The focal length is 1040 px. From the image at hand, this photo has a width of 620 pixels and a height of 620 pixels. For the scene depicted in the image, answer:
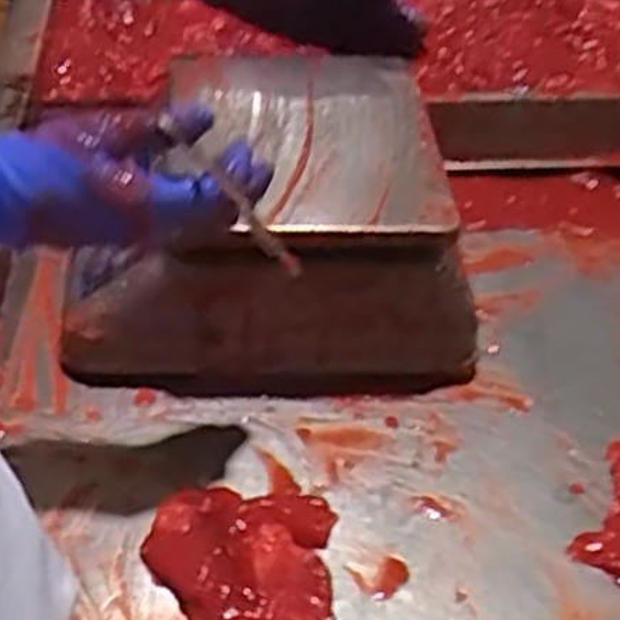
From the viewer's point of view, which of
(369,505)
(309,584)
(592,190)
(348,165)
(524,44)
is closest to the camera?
(309,584)

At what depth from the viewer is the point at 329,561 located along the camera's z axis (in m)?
0.60

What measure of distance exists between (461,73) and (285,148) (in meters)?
0.35

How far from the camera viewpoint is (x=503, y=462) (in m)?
0.68

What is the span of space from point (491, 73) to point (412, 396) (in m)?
0.40

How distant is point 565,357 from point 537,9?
42.8 cm

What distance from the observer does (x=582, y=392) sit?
0.74 meters

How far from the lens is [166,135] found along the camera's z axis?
1.697ft

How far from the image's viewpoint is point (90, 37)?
103.8 cm

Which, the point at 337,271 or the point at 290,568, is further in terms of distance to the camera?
the point at 337,271

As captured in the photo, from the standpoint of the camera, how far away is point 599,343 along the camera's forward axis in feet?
2.56

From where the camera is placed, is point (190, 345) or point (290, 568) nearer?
point (290, 568)

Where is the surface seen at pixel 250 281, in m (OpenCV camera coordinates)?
(-0.038, -0.018, 0.664)

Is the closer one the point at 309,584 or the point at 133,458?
the point at 309,584

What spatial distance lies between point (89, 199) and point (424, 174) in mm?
266

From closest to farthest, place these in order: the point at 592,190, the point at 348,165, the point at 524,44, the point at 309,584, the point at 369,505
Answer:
1. the point at 309,584
2. the point at 369,505
3. the point at 348,165
4. the point at 592,190
5. the point at 524,44

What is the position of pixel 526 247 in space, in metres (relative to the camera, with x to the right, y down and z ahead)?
(0.179, -0.052, 0.880)

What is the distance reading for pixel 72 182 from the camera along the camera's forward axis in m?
0.51

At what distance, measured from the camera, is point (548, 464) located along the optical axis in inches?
26.91

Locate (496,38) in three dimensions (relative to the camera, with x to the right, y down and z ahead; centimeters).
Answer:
(17.7, -25.8, 101.9)

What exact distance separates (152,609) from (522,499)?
0.25 m

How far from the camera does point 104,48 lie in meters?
1.02

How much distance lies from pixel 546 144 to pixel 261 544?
0.48 metres
